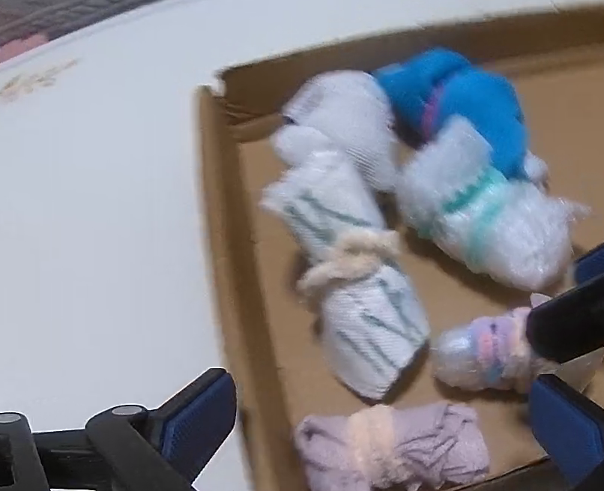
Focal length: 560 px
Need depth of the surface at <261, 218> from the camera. 291 mm, roughly.
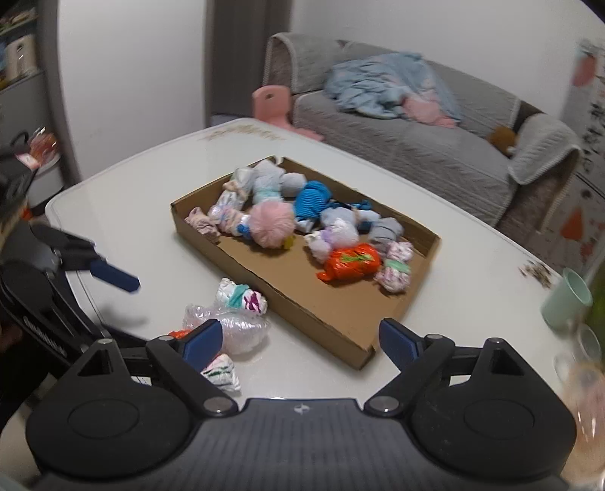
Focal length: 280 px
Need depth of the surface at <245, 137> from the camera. 669 mm, roughly.
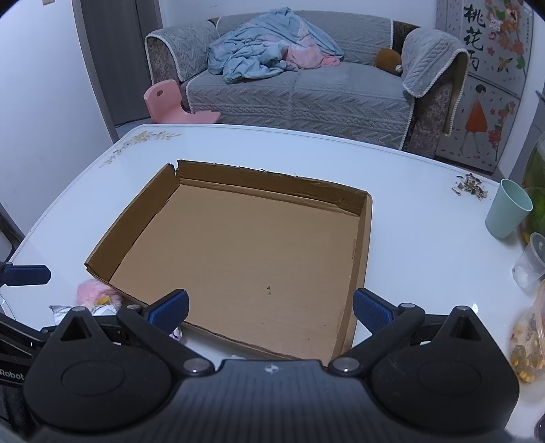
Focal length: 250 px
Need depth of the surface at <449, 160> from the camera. 1211 mm, roughly.
